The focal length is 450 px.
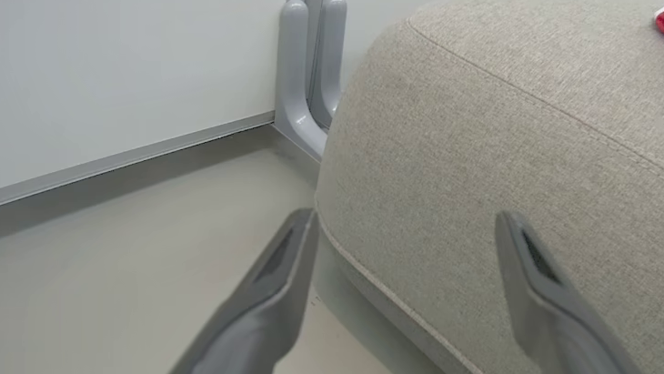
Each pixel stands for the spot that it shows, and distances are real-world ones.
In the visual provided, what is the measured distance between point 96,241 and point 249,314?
56.5 cm

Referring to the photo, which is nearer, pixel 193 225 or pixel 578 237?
pixel 578 237

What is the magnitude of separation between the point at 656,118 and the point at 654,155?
3.0cm

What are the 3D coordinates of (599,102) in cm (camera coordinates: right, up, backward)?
(17.8, 5.8, -28.1)

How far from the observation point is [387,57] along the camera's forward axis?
1.239 feet

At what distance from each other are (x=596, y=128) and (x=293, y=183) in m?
0.51

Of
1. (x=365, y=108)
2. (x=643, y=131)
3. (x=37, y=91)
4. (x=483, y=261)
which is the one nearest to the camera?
(x=643, y=131)

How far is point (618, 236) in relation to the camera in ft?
0.82

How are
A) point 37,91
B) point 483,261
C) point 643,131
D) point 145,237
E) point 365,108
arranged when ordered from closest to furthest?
point 643,131
point 483,261
point 365,108
point 37,91
point 145,237

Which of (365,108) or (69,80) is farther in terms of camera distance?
(69,80)

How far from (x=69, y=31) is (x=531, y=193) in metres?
0.47

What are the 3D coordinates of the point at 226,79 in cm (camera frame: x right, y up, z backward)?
(-13.8, 14.3, -63.8)

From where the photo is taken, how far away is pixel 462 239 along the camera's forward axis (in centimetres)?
33.2

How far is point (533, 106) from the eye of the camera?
29.6cm

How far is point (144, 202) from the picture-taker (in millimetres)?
645

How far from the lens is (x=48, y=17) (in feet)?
1.54

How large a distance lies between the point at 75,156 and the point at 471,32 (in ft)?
1.54

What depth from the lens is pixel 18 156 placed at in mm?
526

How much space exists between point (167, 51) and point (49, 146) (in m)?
0.17

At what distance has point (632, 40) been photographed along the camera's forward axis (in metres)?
0.33

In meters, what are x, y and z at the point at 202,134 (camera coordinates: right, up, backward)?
(-0.180, 0.073, -0.668)

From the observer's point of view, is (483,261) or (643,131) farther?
(483,261)

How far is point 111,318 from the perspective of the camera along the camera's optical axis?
0.50 m
